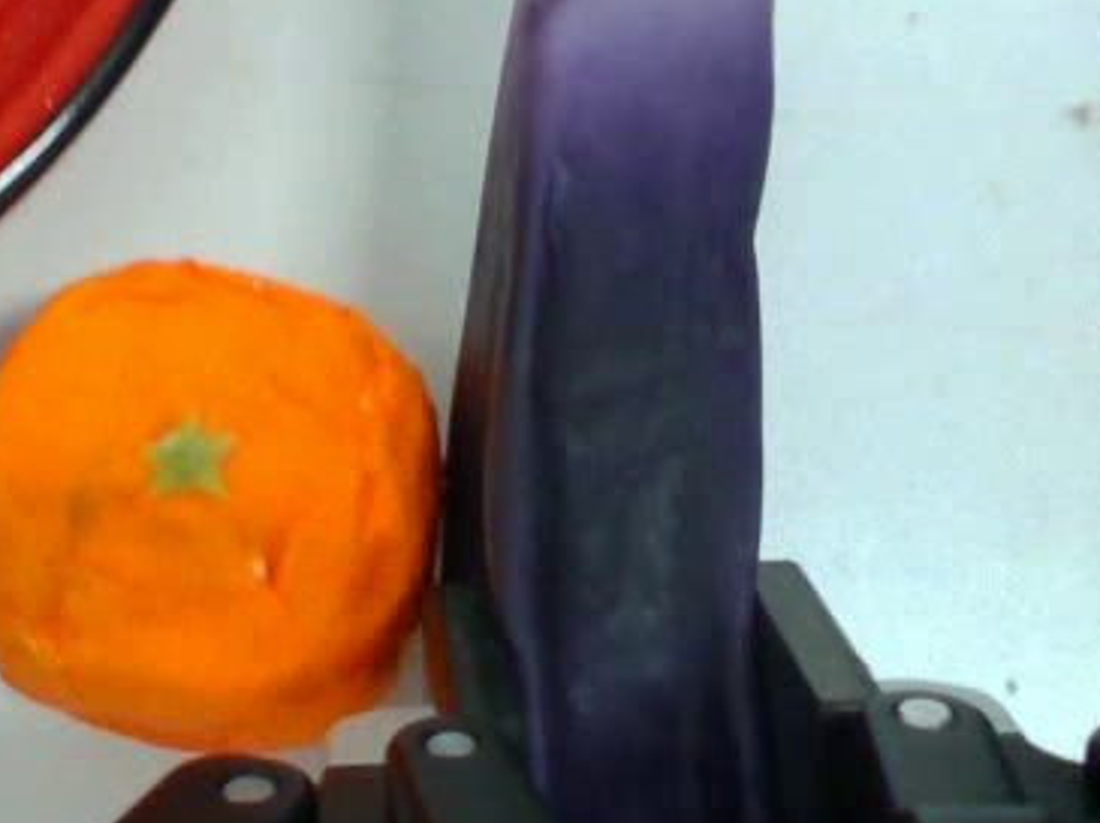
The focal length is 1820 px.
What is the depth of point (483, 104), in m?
0.252
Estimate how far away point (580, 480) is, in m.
0.182
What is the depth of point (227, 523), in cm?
19.3
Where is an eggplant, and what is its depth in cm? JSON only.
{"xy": [634, 441], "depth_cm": 18.3}
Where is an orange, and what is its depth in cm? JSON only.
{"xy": [209, 504], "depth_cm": 19.4}
